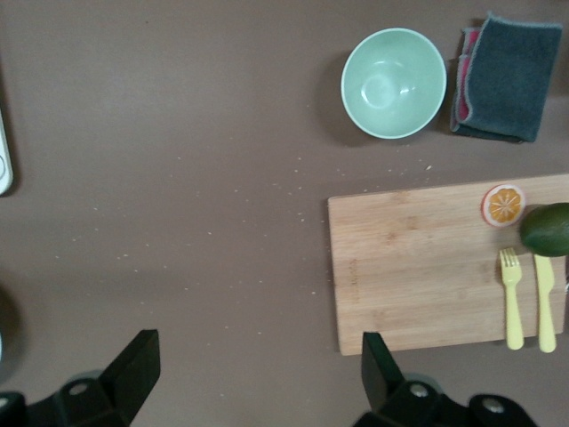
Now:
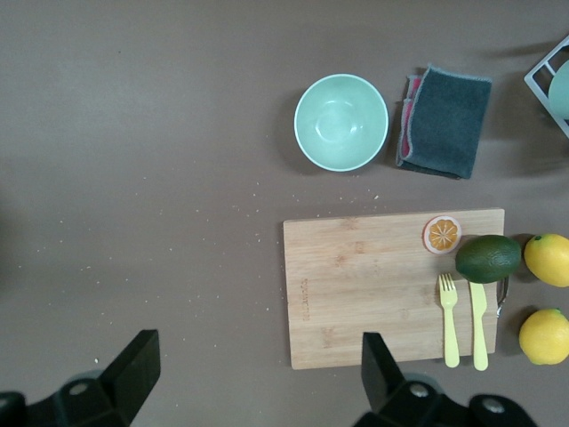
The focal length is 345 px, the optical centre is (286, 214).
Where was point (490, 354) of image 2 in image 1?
[557, 334]
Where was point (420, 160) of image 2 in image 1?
[481, 123]
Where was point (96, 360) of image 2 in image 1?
hidden
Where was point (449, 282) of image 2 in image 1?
[512, 257]
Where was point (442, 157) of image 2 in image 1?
[505, 119]
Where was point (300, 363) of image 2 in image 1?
[349, 348]
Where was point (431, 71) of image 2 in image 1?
[491, 21]
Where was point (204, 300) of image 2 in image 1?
[247, 285]
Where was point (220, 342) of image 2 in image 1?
[265, 329]
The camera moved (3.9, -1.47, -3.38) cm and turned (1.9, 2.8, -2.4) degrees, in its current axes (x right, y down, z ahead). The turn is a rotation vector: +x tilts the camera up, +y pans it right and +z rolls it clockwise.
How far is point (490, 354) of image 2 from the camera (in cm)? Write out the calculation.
In image 1: (557, 334)
Lens distortion: small
Corrected for the turn = (557, 334) rotated by (-1.9, -2.8, 2.4) degrees = (529, 353)
Shift in x = 529 - 490 = 39 px
Pixels from centre = 529 - 286 = 243 px
Depth = (focal length × move right - pixels from centre × move ahead) / shift = (345 × 3.9 - 243 × (-3.38)) / 39 = (1345.5 - (-821.34)) / 39 = 2166.84 / 39 = 55.6 cm
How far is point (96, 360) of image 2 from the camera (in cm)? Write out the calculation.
In image 1: hidden, so can't triangulate
Depth by eye ≈ 54.2 cm
